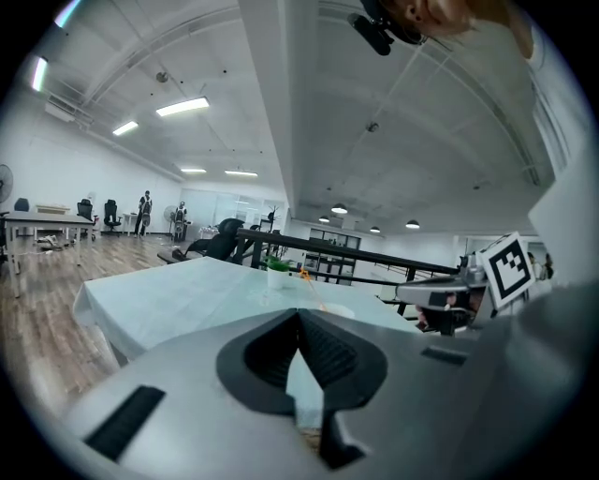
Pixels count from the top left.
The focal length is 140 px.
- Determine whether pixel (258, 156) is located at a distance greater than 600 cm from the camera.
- no
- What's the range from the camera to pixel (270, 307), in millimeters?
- ~483 mm
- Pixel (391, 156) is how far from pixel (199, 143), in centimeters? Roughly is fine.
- ~550 cm
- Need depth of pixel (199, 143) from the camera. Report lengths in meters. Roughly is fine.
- ~3.44 m
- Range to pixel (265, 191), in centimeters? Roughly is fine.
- ~526 cm
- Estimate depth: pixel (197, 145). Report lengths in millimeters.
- ~3507 mm
